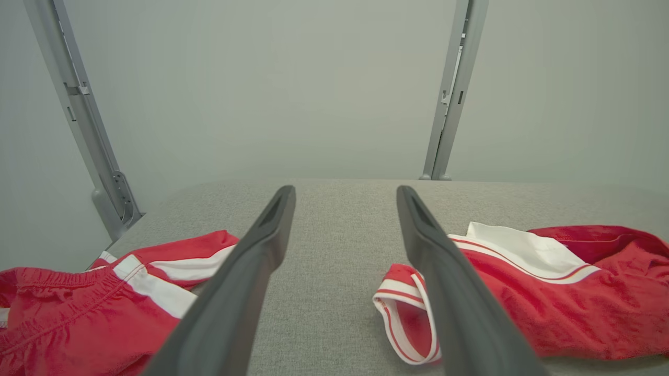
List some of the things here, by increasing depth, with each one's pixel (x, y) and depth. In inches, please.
- red shorts: [111, 317]; 7.7 in
- red and white shirt: [597, 292]; 8.3 in

